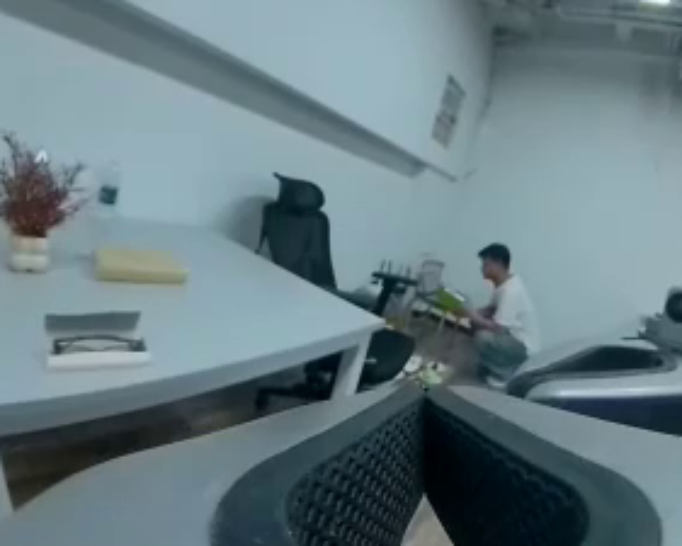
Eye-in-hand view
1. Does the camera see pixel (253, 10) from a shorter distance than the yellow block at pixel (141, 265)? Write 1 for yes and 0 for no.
0
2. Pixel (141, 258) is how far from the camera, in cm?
94.2 cm.
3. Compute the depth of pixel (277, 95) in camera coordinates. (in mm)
1696 mm.
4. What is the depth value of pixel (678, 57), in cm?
197.6 cm.
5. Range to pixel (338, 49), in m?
1.655 m.
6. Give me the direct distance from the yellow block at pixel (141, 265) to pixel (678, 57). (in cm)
397.8 cm.
